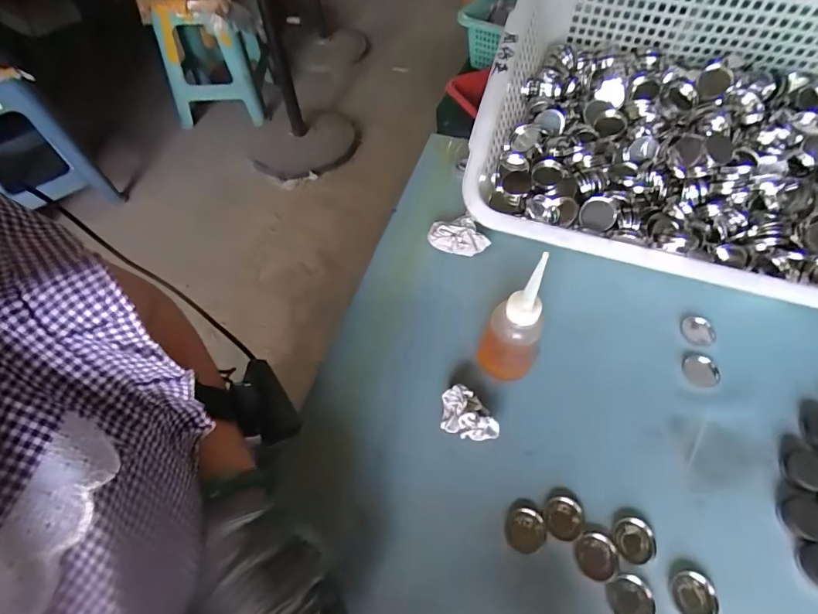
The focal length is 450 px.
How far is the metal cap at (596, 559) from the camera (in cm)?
36.0
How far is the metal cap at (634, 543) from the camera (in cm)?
36.7
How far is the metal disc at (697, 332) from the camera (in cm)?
48.8
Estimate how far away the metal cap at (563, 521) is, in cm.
37.8
